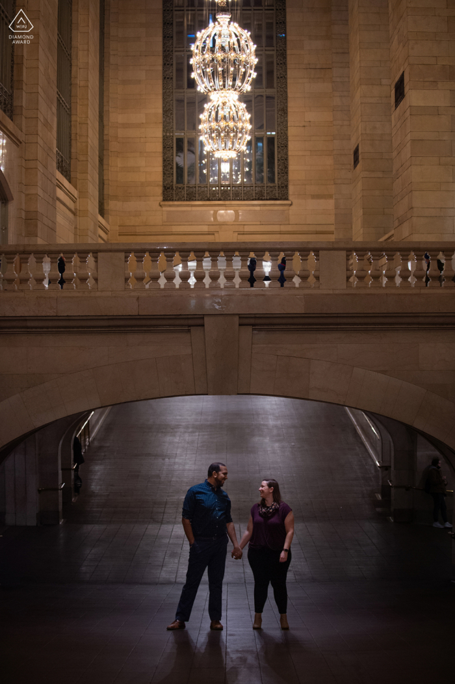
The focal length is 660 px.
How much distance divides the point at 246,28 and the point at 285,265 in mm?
18077

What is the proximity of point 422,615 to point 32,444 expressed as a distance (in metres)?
7.99

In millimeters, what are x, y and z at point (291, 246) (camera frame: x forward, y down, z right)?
(7594, -1111, 742)

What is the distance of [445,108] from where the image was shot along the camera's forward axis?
11641 millimetres

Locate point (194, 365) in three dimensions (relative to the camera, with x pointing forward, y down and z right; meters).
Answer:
(7.46, 0.27, -0.38)

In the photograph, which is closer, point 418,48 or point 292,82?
point 418,48

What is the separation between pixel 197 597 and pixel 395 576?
10.00 feet

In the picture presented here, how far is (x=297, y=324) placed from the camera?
749 centimetres

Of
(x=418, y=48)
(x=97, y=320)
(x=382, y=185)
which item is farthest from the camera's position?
(x=382, y=185)

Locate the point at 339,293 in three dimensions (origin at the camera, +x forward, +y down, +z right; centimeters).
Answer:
(744, -55, 127)

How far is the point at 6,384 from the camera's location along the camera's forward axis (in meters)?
7.53

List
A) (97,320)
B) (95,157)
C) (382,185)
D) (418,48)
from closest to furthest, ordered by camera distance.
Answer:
(97,320) < (418,48) < (382,185) < (95,157)

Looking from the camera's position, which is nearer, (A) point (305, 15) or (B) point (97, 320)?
(B) point (97, 320)

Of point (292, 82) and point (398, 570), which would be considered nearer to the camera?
point (398, 570)

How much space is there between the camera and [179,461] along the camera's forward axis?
1416 centimetres

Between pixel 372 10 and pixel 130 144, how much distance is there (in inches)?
368

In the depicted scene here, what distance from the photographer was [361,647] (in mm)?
5555

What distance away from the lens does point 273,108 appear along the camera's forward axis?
2255cm

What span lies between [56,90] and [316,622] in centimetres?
1383

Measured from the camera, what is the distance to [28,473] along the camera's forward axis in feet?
40.8

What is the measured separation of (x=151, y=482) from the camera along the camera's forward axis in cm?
1346

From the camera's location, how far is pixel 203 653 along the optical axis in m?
5.27

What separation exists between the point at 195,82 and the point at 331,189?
5.94 metres
